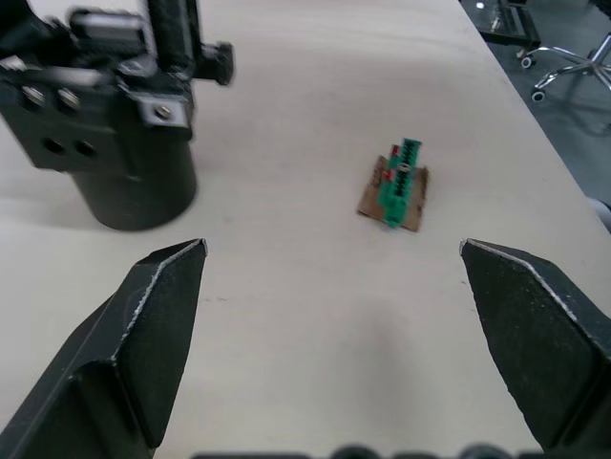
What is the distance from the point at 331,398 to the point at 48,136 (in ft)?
0.39

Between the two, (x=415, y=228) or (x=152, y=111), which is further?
(x=415, y=228)

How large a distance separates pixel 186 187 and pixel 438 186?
11.7 centimetres

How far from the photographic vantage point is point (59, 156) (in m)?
0.12

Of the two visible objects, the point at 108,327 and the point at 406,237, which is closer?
the point at 108,327

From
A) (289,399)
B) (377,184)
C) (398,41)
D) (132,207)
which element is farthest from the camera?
(398,41)

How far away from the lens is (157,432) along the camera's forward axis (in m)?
0.07

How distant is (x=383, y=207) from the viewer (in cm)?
16.8

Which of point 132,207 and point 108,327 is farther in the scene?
point 132,207

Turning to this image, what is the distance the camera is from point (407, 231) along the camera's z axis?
0.532 ft

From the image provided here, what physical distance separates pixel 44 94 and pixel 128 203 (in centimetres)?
4.6

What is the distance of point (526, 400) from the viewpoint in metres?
0.07

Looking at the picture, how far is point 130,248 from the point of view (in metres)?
0.15

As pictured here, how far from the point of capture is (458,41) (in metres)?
0.29

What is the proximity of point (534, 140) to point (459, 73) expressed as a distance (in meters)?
0.08

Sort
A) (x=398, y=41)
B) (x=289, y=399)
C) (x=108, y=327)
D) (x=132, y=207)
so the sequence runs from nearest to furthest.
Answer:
(x=108, y=327) → (x=289, y=399) → (x=132, y=207) → (x=398, y=41)

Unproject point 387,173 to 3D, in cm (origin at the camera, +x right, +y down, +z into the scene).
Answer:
(3.8, -2.4, 17.0)

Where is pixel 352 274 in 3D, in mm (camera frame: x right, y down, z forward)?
(19, 18, 146)

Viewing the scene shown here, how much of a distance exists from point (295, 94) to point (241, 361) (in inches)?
6.46

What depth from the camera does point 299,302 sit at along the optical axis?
0.448ft

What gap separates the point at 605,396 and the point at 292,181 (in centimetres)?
14.1

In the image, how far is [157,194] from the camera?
0.14 metres

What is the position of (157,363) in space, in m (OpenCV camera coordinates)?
(-0.027, 0.025, 0.070)
